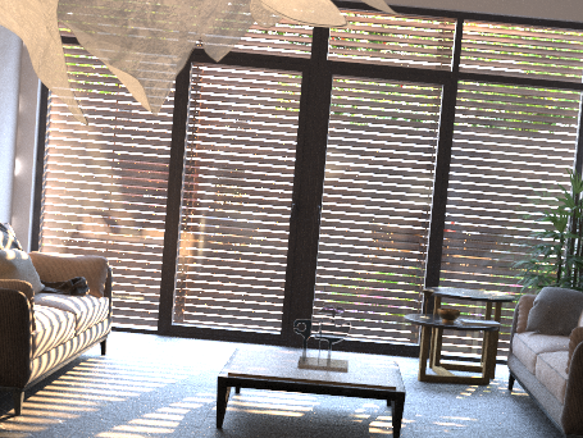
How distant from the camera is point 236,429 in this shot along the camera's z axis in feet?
20.6

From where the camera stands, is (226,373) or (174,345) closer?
(226,373)

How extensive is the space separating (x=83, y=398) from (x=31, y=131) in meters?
3.40

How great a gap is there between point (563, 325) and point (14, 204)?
4.64 m

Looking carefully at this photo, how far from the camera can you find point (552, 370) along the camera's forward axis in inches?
260

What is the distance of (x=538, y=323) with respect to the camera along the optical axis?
7802mm

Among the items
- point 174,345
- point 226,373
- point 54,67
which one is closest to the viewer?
point 54,67

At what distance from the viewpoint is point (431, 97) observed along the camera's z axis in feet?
31.3

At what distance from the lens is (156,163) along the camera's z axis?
968 cm

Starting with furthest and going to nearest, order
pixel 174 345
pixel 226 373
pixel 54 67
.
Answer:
pixel 174 345
pixel 226 373
pixel 54 67

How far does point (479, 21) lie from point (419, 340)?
8.91ft

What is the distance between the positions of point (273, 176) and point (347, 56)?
118 cm

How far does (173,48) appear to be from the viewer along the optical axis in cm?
131

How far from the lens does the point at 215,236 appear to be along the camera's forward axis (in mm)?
9673

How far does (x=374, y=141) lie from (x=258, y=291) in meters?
1.61

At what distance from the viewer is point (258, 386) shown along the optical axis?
247 inches

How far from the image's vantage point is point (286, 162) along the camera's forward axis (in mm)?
9621

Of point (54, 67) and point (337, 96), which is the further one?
point (337, 96)

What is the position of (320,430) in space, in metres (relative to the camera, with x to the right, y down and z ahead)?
(0.17, 1.21, 6.41)

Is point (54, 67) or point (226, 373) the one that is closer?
point (54, 67)

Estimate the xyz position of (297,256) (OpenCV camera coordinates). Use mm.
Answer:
(56, 320, 9572)

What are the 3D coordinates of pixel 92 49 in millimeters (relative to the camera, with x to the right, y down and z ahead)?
(-207, -177, 1215)

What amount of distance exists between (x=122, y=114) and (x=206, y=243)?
4.23 feet
